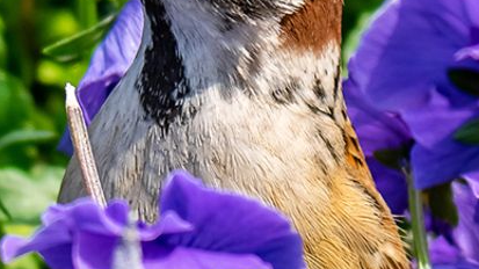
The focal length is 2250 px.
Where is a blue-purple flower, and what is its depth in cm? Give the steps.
Location: (167, 242)
Opposite edges: (0, 245), (299, 240)
Apparent span = sqrt((299 - 0)^2 + (245 - 240)^2) = 299 px
True span: about 3.0 cm
Depth = focal length * true span / apparent span = 2250 * 3.0 / 299 = 22.6 cm
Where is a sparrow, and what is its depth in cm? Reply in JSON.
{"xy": [234, 58], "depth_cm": 28.8}
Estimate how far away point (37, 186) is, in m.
0.307
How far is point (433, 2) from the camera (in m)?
0.242
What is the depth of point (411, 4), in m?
0.242
